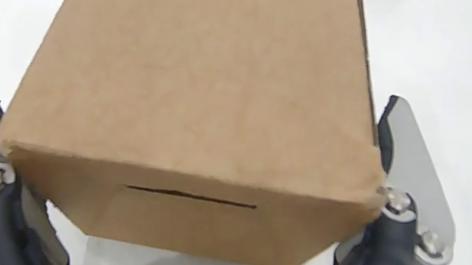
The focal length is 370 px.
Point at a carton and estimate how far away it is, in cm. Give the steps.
Pixel: (192, 103)
Edge pixels: (30, 63), (373, 120)
Size in pixels = sqrt((373 - 30)^2 + (120 - 63)^2) = 348 px
Real size: about 8.3 cm
Depth = focal length * real size / size in pixels = 370 * 8.3 / 348 = 8.8 cm
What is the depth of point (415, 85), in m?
0.184
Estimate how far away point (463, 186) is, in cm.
15.8
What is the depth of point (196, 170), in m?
0.076
